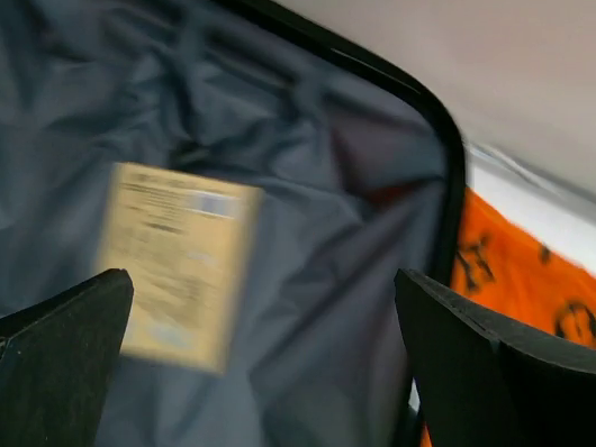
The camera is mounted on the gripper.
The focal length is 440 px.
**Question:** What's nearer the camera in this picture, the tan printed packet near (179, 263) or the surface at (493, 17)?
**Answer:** Closer: the tan printed packet near (179, 263)

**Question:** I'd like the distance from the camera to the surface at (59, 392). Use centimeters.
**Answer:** I'd estimate 9.9 centimeters.

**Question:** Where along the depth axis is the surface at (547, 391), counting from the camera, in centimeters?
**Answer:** 6.7 centimeters from the camera.

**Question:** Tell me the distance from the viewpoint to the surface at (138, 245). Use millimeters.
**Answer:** Approximately 337 millimeters.

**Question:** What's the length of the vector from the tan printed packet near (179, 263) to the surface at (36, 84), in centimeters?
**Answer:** Approximately 20.4 centimeters.

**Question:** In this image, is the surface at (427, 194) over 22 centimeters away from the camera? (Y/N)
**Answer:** Y

